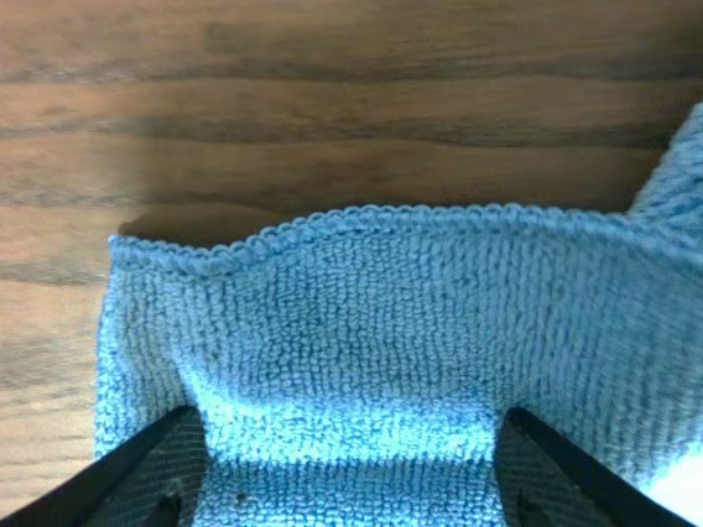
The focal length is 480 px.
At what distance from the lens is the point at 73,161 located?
0.081 m

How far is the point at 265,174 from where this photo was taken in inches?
3.25

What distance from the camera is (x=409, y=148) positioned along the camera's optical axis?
8.2 cm

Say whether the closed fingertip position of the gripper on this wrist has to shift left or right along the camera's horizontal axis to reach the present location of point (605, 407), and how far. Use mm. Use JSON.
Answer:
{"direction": "right", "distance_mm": 49}

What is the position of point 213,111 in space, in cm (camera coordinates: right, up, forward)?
(-2.3, 2.5, 7.9)

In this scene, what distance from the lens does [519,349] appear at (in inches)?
3.47

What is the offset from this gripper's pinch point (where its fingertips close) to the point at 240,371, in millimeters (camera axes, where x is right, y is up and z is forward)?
(-18, 14, -8)

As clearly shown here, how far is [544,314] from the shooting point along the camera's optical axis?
0.284ft

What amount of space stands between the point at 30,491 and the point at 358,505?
69mm

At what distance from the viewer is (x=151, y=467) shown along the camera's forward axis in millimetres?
73

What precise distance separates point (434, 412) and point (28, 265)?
8.0 centimetres

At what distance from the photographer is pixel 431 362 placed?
8.9 centimetres

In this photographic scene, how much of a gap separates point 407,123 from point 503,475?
69 millimetres

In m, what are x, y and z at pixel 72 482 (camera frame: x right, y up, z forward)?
(-0.038, -0.029, 0.063)

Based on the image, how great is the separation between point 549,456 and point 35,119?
100mm

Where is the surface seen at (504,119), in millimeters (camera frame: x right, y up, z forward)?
(26, 25, 82)

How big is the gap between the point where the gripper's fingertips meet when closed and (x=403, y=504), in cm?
1.9

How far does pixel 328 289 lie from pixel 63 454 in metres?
0.065

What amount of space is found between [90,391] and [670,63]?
0.121 metres

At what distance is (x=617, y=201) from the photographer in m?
0.086

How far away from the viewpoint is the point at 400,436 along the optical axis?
0.304 feet
